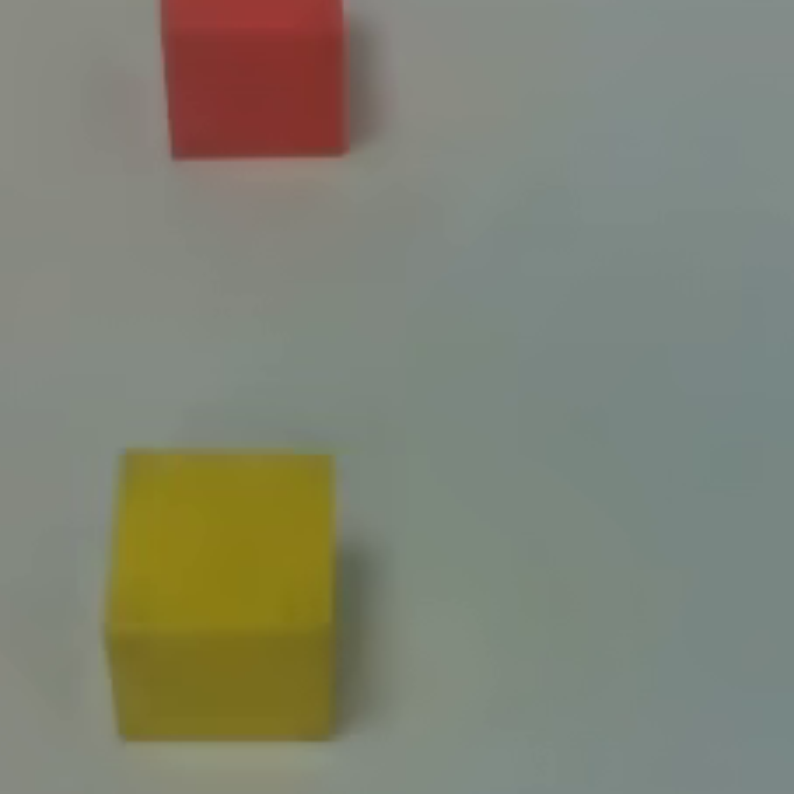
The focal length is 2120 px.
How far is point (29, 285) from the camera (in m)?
0.477
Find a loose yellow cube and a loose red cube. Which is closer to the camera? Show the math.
Loose yellow cube: at (225, 592), depth ≈ 38.3 cm
Loose red cube: at (253, 29), depth ≈ 47.6 cm
Depths: 38.3 < 47.6
Closer to the camera: loose yellow cube
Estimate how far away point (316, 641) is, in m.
0.383
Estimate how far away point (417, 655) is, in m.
0.423
